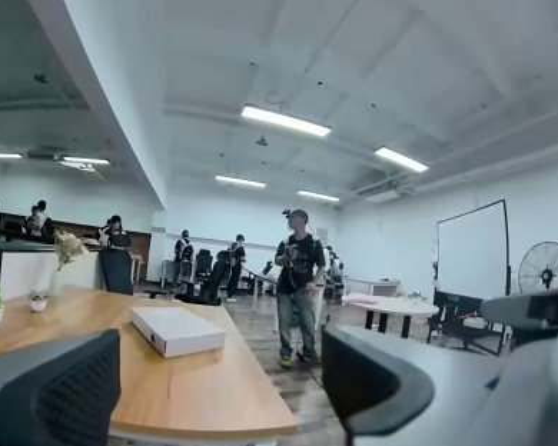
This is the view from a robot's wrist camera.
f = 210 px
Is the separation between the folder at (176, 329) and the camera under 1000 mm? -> yes
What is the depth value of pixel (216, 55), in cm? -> 230.3 cm
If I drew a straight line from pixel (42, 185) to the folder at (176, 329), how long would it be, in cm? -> 653.2 cm
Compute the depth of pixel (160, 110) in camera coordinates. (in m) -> 2.891 m
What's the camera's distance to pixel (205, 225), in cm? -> 542.5 cm
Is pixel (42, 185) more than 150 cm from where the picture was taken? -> yes
